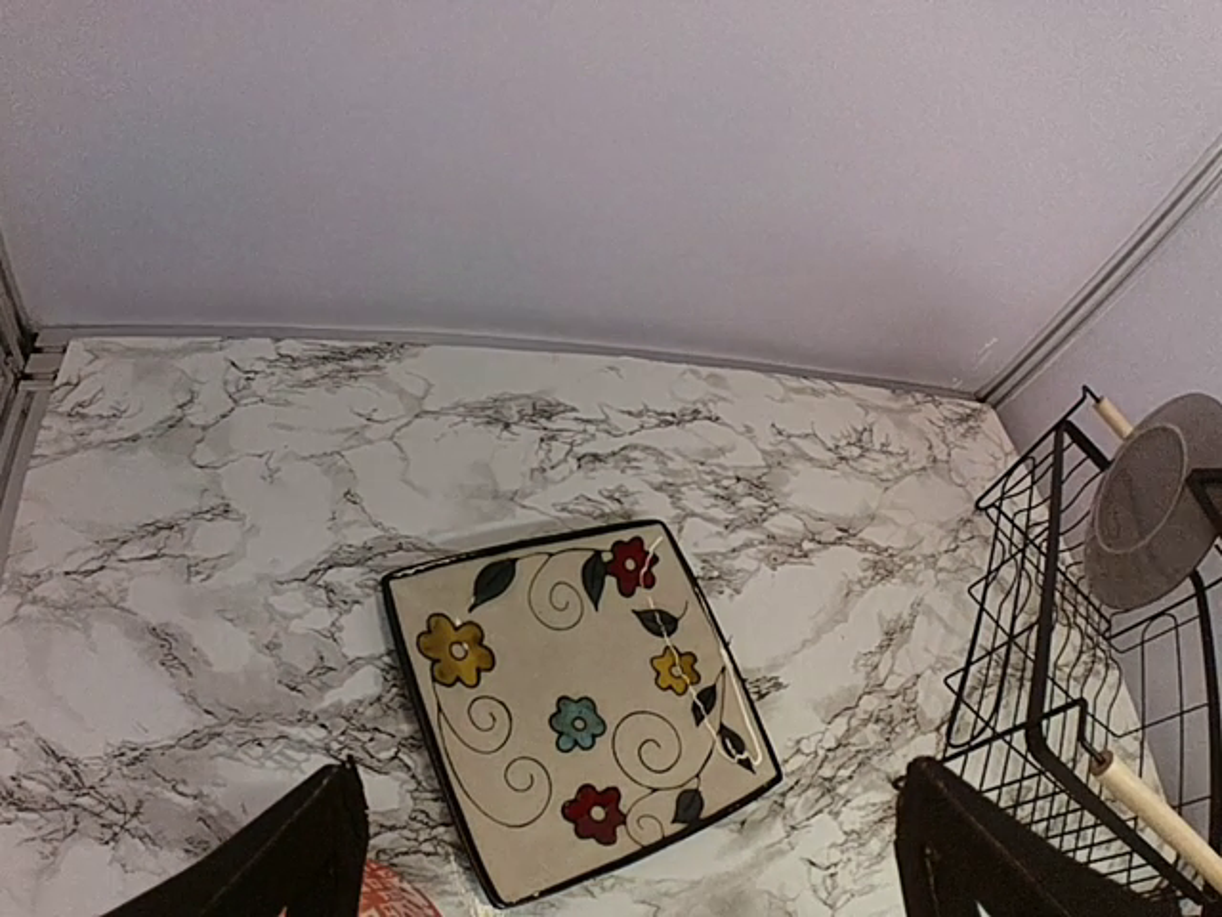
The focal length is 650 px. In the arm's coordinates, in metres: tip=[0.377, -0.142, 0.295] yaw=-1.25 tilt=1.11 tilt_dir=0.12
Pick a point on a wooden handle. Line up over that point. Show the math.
Wooden handle: at (1114, 774)
Going straight down, the gripper lands at: (439, 856)
Error right in the picture ≈ 0.343 m
Error up in the picture ≈ 0.007 m
Picture right, in the arm's axes = (cos(yaw), sin(yaw)) = (cos(-1.25), sin(-1.25)) = (0.315, -0.949)
Picture up, in the arm's axes = (-sin(yaw), cos(yaw)) = (0.949, 0.315)
Move = error right × picture right + error up × picture up = 0.343 × (0.315, -0.949) + 0.007 × (0.949, 0.315) = (0.115, -0.323) m
New position = tip + move = (0.377, -0.142) + (0.115, -0.323) = (0.492, -0.465) m
Length of the move = √(0.115² + (-0.323)²) = 0.343 m
Already lined up (within 0.02 m)? 0.343 ≥ 0.02, so no
